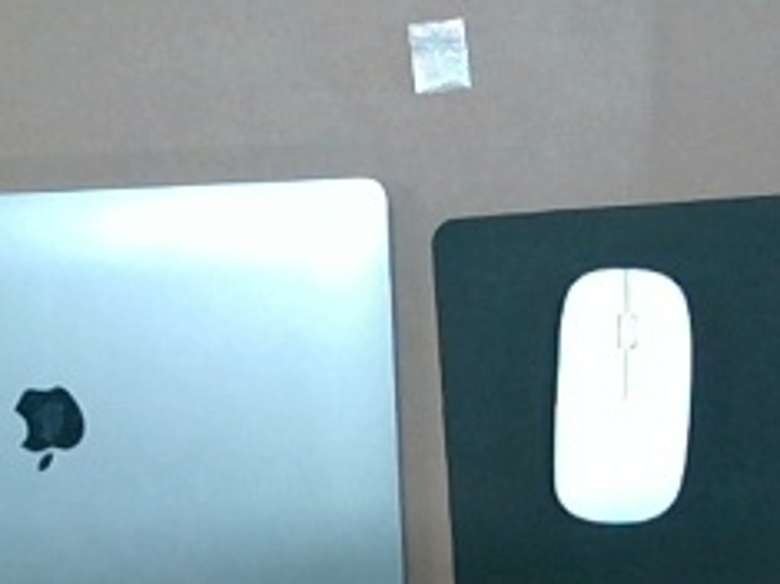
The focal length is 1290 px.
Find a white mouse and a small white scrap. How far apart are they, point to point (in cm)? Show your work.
White mouse: pixel (622, 396), depth: about 57.6 cm
Small white scrap: pixel (439, 44), depth: about 55.5 cm
Gap in the image plane: about 17.2 cm
Depth gap = 57.6 - 55.5 = 2.1 cm
Distance = sqrt(gap in the image plane^2 + depth gap^2) = sqrt(17.2^2 + 2.1^2) = 17.3 cm
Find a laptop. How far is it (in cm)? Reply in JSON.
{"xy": [48, 426], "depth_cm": 57.3}
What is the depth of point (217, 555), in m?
0.582
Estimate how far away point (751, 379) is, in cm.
57.5
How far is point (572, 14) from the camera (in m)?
0.552
